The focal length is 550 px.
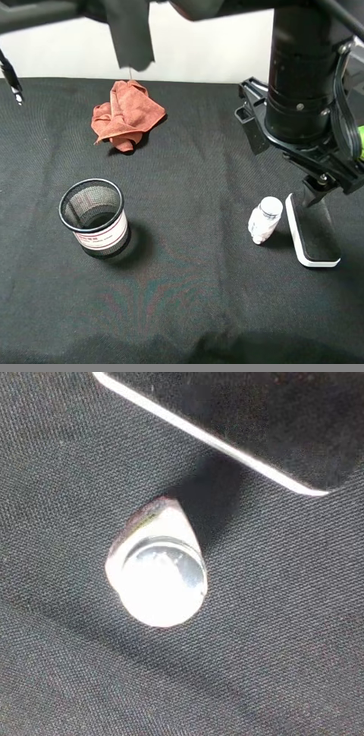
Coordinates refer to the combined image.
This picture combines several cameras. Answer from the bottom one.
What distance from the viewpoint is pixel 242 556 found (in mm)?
277

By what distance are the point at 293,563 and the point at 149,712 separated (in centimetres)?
10.8

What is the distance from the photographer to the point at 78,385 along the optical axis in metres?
0.249

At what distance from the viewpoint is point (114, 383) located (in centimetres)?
23.2

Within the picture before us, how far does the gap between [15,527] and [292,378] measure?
0.473 ft

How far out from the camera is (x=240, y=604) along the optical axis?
28.4cm

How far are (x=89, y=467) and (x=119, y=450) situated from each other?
17 mm

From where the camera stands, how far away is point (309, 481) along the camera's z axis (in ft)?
0.796

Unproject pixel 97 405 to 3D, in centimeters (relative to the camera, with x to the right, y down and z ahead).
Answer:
(-3.9, -6.9, 25.2)

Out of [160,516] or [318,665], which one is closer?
[160,516]

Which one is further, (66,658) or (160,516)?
(66,658)

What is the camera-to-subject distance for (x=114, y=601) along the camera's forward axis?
10.94 inches

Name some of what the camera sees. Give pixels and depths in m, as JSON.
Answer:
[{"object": "bottle", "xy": [156, 572], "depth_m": 0.191}]

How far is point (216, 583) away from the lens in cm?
28.0

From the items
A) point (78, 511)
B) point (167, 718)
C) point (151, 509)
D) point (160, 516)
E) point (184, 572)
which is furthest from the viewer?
point (167, 718)

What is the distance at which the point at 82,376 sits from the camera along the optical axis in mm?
248

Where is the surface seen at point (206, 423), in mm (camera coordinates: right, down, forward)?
(10, -55, 232)

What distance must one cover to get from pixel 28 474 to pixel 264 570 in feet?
0.412
